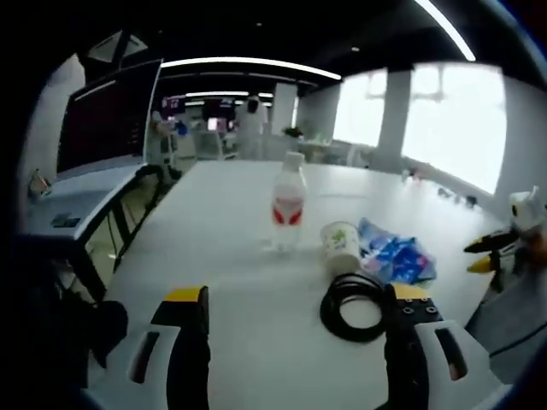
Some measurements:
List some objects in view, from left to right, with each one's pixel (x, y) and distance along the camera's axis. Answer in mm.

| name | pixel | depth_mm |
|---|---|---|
| black computer monitor | [171, 106] | 2343 |
| black computer monitor | [213, 108] | 2647 |
| clear plastic bottle | [289, 197] | 277 |
| green potted plant | [293, 131] | 3382 |
| white paper cup | [341, 247] | 272 |
| black cable coil | [346, 287] | 248 |
| blue plastic wrapper | [391, 258] | 272 |

